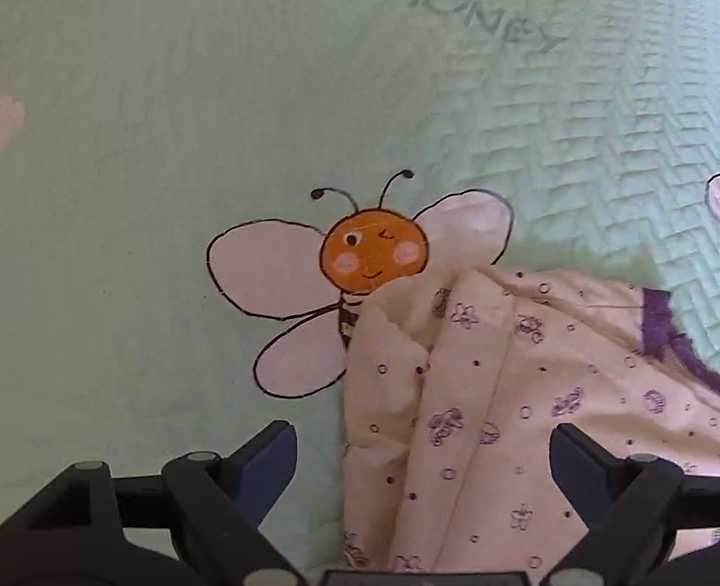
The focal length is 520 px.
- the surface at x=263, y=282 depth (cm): 22.5
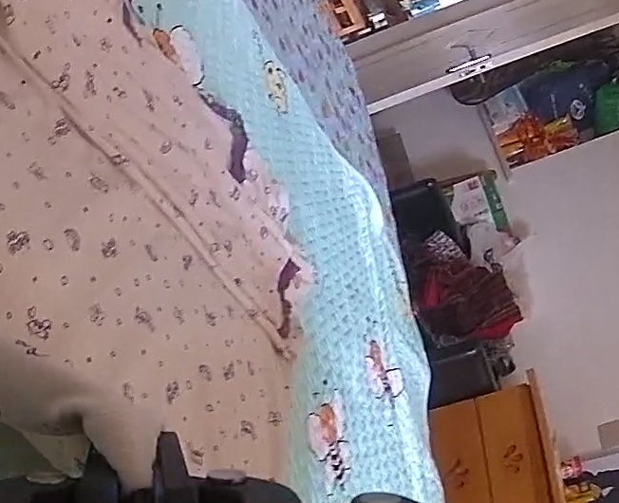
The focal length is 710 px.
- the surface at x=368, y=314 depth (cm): 104.7
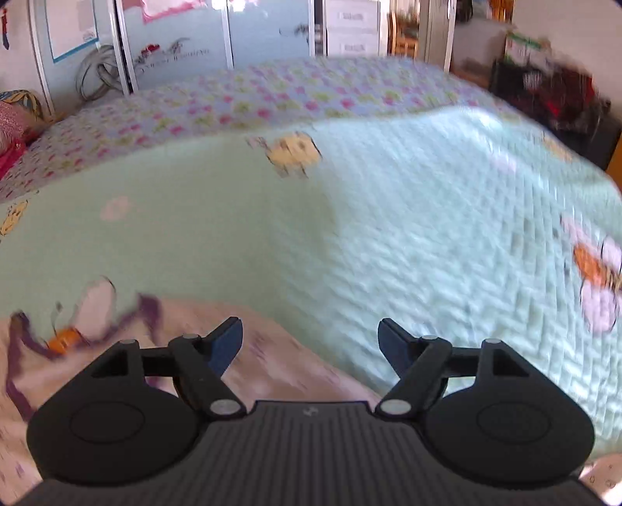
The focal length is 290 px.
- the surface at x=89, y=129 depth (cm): 62.7
